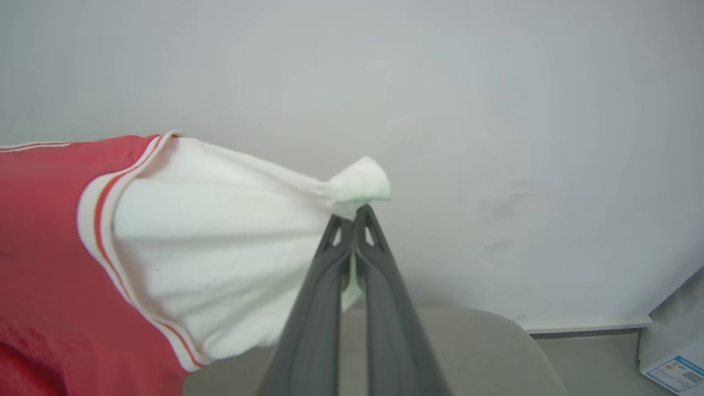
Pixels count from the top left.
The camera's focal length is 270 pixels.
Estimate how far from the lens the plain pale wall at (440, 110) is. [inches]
Around 14.4 in.
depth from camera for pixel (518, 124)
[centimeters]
37.5 cm from the camera.
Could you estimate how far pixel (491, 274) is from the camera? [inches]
Estimated at 21.5 in.
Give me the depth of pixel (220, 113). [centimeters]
That's 36.6 cm.
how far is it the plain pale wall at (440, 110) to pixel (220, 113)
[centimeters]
About 30.1 cm, straight-line.
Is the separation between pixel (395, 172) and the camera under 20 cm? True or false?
False
